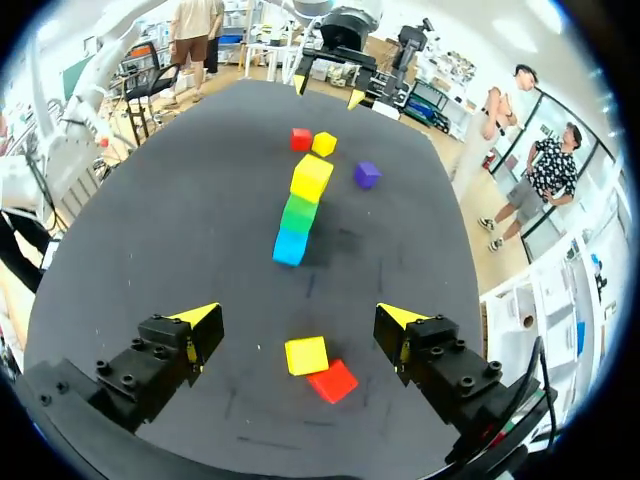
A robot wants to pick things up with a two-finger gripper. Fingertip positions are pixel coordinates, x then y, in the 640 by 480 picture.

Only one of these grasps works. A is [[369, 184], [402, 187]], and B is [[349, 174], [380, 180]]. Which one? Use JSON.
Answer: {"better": "B", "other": "finger_hits_object"}

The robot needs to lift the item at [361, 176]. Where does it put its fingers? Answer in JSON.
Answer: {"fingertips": [[348, 169], [381, 186]]}

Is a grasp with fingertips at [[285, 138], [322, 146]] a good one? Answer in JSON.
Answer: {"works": false, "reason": "blocked"}

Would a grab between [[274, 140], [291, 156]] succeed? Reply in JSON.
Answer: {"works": false, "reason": "misses"}

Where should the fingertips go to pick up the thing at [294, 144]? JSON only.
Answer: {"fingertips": [[287, 136], [307, 151]]}

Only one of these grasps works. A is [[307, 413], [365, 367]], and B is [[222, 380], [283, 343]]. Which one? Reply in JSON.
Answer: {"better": "A", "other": "finger_hits_object"}

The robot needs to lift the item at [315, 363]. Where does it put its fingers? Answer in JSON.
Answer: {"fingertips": [[288, 387], [338, 348]]}

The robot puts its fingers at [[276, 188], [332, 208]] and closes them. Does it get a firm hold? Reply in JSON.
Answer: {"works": true}

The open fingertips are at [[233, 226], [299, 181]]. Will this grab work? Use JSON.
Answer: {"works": false, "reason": "finger_hits_object"}

